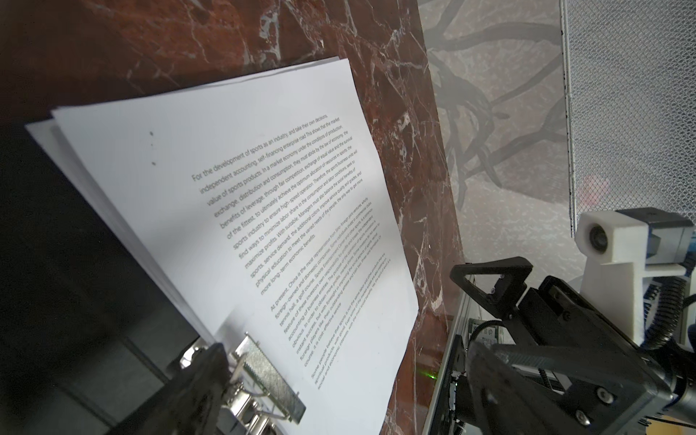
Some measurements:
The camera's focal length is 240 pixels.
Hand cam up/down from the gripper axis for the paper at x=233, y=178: up
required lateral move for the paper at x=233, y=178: left
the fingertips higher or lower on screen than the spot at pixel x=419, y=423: higher
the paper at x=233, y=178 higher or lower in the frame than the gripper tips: higher
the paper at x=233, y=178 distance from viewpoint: 14.5cm
